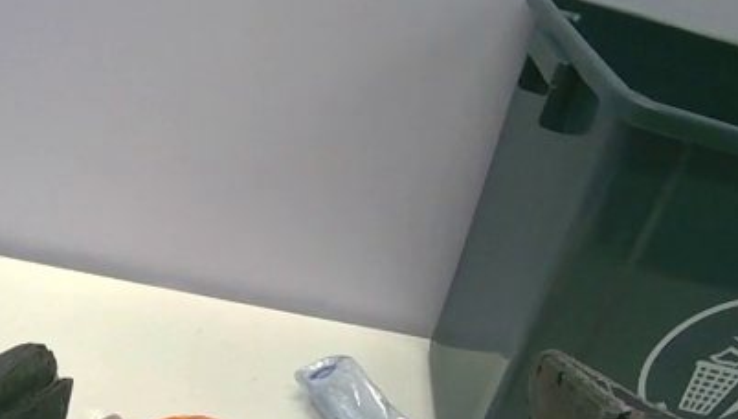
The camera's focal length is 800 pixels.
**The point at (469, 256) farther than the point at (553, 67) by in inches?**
7.3 inches.

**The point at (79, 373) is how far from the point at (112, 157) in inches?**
7.5 inches.

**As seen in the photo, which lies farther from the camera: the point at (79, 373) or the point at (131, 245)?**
The point at (131, 245).

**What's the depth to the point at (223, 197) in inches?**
27.9 inches.

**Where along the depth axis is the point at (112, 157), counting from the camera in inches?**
26.8 inches.

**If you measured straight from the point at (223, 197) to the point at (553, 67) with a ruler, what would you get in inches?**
12.7 inches.

